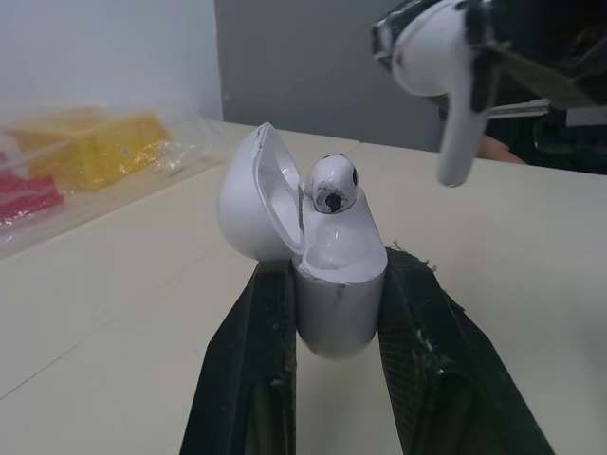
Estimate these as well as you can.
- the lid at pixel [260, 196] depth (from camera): 7.2 cm
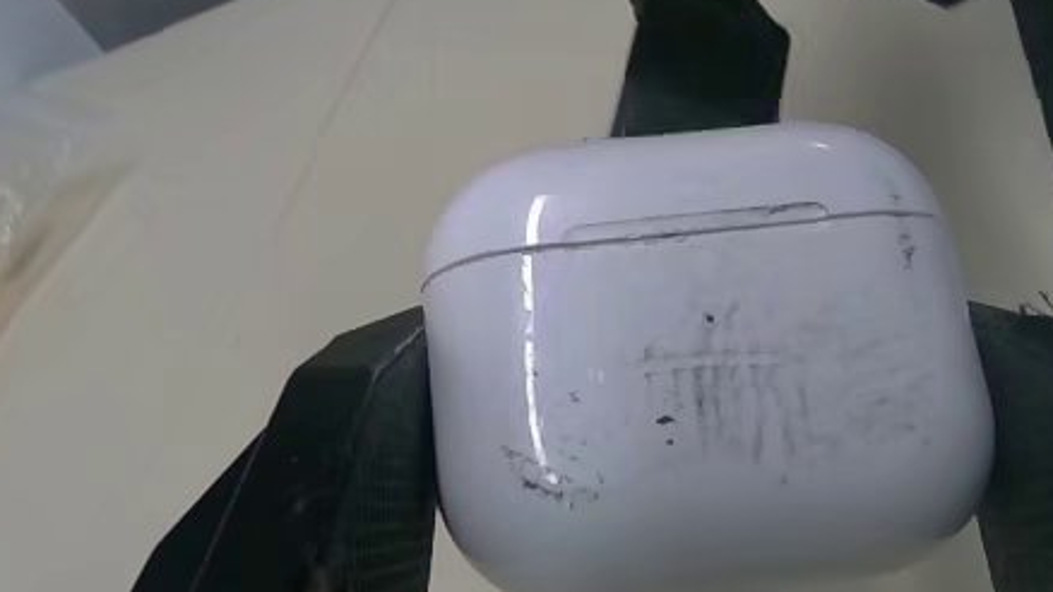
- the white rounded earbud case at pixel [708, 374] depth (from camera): 8.2 cm
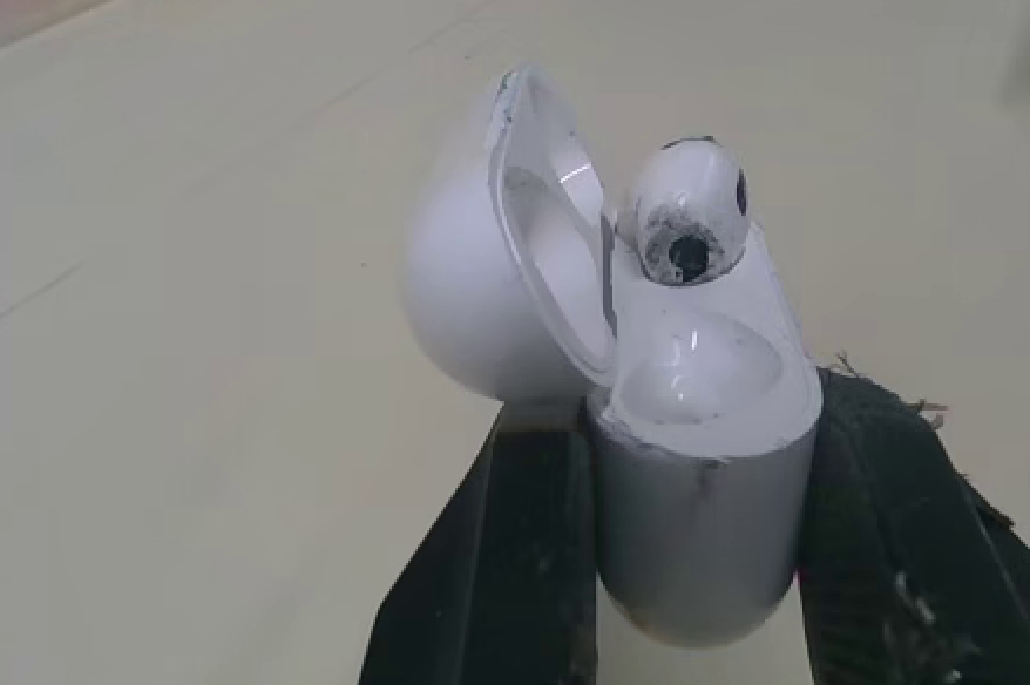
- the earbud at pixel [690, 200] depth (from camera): 8.9 cm
